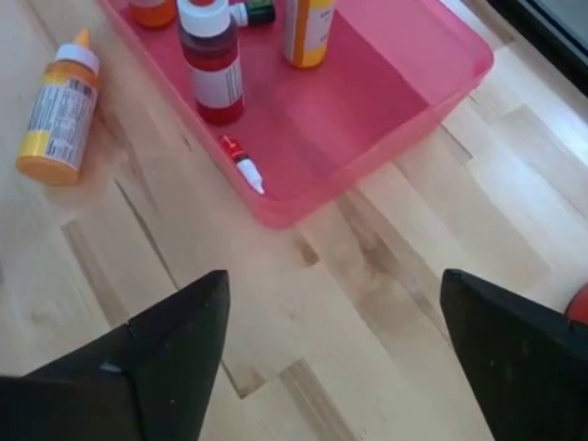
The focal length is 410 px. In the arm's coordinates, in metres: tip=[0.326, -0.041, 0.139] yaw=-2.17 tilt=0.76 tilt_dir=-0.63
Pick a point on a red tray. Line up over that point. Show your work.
Red tray: pixel (335, 116)
Going straight down, the gripper lands at: (318, 349)
Offset right in the image ≈ 0.015 m
Offset up in the image ≈ 0.170 m
Image right, in the arm's axes = (cos(yaw), sin(yaw)) = (cos(-2.17), sin(-2.17)) = (-0.564, -0.826)
Image up, in the arm's axes = (-sin(yaw), cos(yaw)) = (0.826, -0.564)
Move = offset right · image right + offset up · image up = 0.015 · (-0.564, -0.826) + 0.170 · (0.826, -0.564) = (0.132, -0.108) m
New position = tip + move = (0.326, -0.041) + (0.132, -0.108) = (0.458, -0.149) m
Distance to move = √(0.132² + (-0.108)²) = 0.171 m
Lined up to begin with (within 0.02 m)? 0.171 ≥ 0.02, so no
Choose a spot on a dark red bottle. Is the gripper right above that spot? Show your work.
Dark red bottle: pixel (210, 30)
Going straight down, the gripper lands at: (318, 349)
Offset right in the image ≈ -0.061 m
Offset up in the image ≈ 0.157 m
Image right, in the arm's axes = (cos(yaw), sin(yaw)) = (cos(-2.17), sin(-2.17)) = (-0.564, -0.826)
Image up, in the arm's axes = (-sin(yaw), cos(yaw)) = (0.826, -0.564)
Move = offset right · image right + offset up · image up = -0.061 · (-0.564, -0.826) + 0.157 · (0.826, -0.564) = (0.164, -0.038) m
New position = tip + move = (0.326, -0.041) + (0.164, -0.038) = (0.490, -0.079) m
Distance to move = √(0.164² + (-0.038)²) = 0.168 m
Lined up (within 0.02 m)? 0.168 ≥ 0.02, so no
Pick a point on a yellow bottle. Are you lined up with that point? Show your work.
Yellow bottle: pixel (54, 143)
Going straight down, the gripper lands at: (318, 349)
Offset right in the image ≈ -0.164 m
Offset up in the image ≈ 0.117 m
Image right, in the arm's axes = (cos(yaw), sin(yaw)) = (cos(-2.17), sin(-2.17)) = (-0.564, -0.826)
Image up, in the arm's axes = (-sin(yaw), cos(yaw)) = (0.826, -0.564)
Move = offset right · image right + offset up · image up = -0.164 · (-0.564, -0.826) + 0.117 · (0.826, -0.564) = (0.189, 0.069) m
New position = tip + move = (0.326, -0.041) + (0.189, 0.069) = (0.515, 0.028) m
Distance to move = √(0.189² + 0.069²) = 0.201 m
Lined up (within 0.02 m)? 0.201 ≥ 0.02, so no
